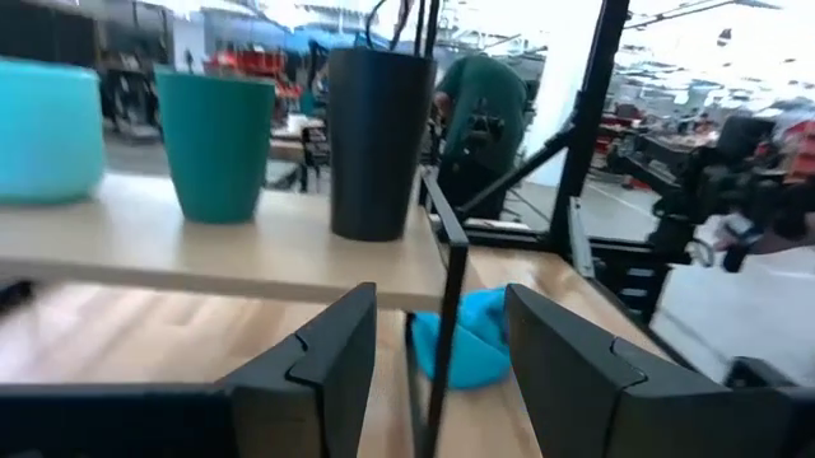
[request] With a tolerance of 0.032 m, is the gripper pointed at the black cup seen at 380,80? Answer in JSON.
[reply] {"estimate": false}
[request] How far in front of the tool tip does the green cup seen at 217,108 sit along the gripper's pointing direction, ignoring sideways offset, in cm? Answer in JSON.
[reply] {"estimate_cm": 17.4}
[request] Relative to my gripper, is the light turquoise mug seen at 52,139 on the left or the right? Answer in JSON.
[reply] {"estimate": "left"}
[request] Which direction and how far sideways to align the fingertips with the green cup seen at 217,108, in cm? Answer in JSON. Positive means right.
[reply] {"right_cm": -13.3}
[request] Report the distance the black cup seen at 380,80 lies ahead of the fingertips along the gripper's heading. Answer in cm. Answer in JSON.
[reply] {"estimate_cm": 17.5}
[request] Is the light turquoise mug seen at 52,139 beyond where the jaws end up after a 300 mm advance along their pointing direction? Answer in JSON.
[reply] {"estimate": false}
